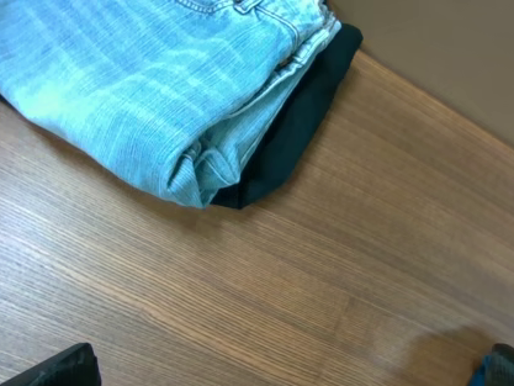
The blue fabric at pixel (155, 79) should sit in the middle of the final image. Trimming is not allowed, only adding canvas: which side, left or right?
Left
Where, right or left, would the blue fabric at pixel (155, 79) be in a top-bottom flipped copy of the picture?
Left
